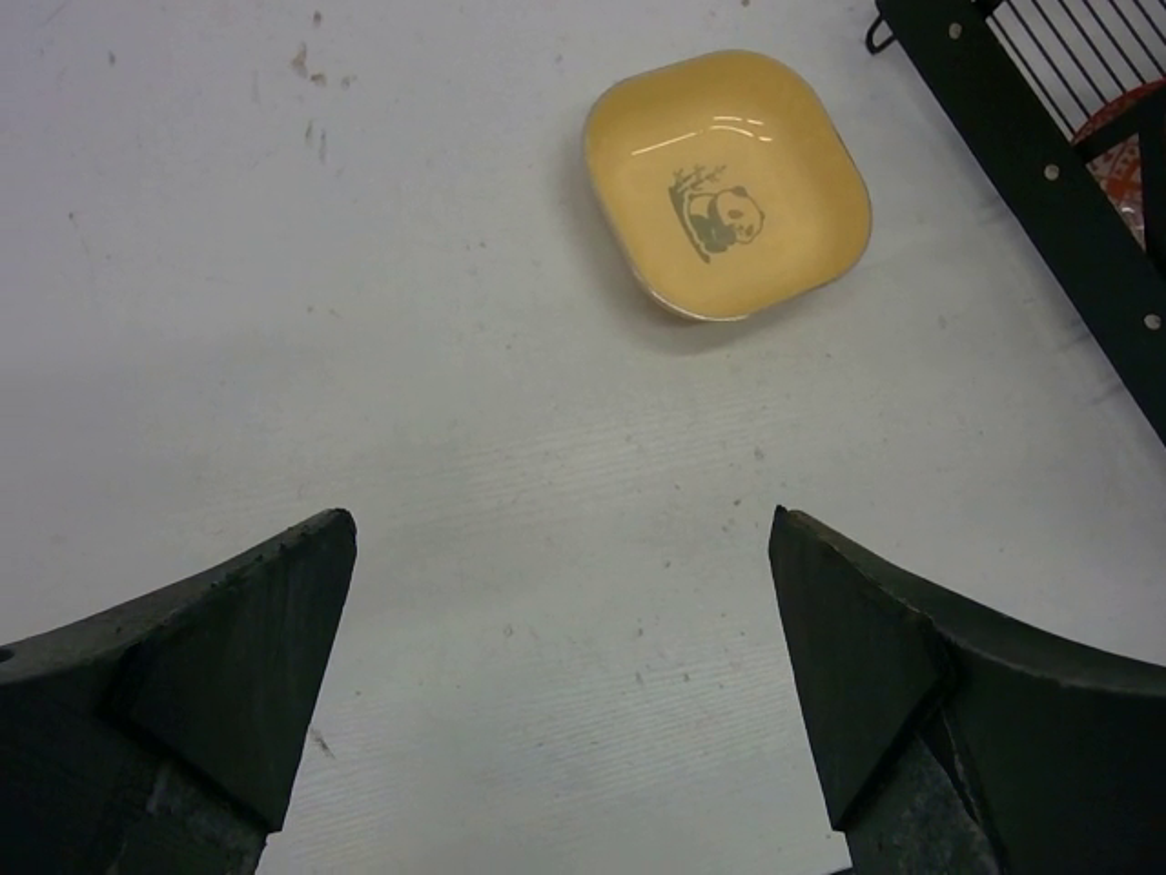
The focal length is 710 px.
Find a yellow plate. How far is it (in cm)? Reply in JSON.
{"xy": [731, 190], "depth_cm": 40.5}
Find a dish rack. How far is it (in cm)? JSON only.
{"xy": [1059, 150], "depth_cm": 36.9}
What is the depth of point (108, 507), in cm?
32.8
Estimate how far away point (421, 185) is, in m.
0.382
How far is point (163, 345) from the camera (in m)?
0.345
